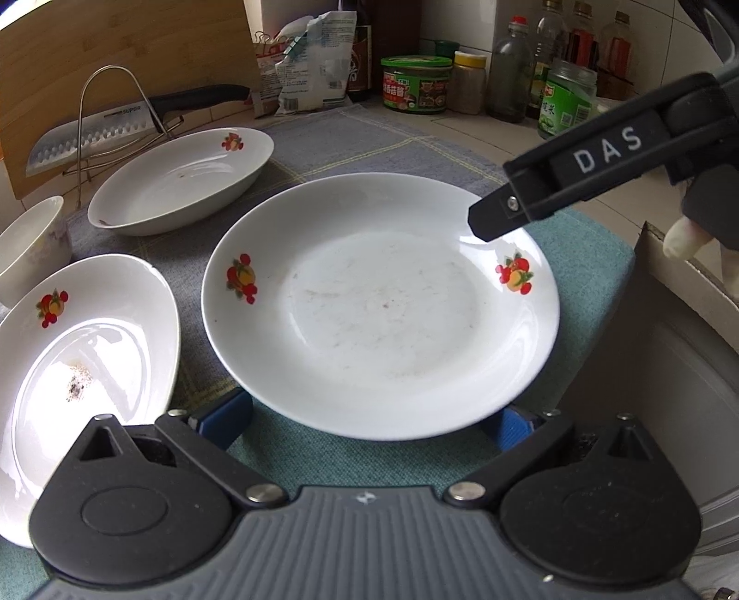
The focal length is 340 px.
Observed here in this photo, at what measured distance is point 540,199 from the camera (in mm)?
82

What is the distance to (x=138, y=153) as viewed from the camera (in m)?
0.323

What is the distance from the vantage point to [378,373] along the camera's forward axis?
0.155 meters

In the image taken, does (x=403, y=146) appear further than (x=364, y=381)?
Yes

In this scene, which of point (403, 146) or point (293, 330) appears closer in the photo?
point (293, 330)

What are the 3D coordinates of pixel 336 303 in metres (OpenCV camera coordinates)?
(-0.016, -0.003, 0.182)

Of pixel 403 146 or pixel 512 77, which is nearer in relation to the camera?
pixel 403 146

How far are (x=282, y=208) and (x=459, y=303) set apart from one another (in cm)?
12.1

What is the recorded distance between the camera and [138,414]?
13.2 cm

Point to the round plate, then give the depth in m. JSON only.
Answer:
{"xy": [383, 304], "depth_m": 0.182}

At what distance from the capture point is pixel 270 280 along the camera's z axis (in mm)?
188

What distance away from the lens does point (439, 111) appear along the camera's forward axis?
42.6cm

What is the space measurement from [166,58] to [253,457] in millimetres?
435

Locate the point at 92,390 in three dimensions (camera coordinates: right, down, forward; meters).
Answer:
(-0.149, 0.044, 0.139)

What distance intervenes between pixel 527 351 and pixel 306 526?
12.4 cm

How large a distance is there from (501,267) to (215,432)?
169 mm

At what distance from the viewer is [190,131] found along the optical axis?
417 mm

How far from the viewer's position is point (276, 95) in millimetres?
415
